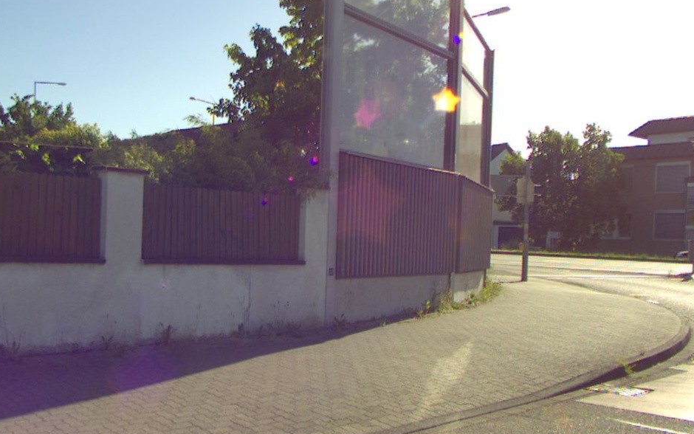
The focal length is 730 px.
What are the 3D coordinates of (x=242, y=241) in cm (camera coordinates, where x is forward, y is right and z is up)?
(938, -135, -31)

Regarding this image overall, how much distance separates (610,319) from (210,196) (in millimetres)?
7308

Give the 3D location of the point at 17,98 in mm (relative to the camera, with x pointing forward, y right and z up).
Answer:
(41479, -19652, 6932)

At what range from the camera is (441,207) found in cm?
1309

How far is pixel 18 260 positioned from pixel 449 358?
4.97 m

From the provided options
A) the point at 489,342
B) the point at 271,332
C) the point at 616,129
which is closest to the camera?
the point at 271,332

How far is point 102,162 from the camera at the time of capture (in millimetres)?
8347

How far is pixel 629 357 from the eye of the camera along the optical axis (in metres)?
9.35

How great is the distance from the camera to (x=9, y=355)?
686 cm

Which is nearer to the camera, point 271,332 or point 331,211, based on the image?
point 271,332

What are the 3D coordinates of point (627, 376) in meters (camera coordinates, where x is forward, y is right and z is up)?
(8.84, 3.04, -1.72)

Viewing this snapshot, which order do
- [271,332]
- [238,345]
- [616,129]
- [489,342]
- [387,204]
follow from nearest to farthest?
[238,345] < [271,332] < [489,342] < [387,204] < [616,129]

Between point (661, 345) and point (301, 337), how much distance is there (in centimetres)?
474

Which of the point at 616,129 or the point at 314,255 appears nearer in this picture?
the point at 314,255

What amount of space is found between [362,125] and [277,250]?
2.55m

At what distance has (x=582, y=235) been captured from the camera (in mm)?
64202

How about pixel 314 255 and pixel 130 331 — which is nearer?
pixel 130 331

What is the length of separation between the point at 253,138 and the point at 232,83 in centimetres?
335

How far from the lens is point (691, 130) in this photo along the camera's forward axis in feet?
236

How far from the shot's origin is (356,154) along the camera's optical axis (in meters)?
10.8

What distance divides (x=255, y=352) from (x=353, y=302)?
3.03 metres

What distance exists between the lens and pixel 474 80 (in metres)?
15.7

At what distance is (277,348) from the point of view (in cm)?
846
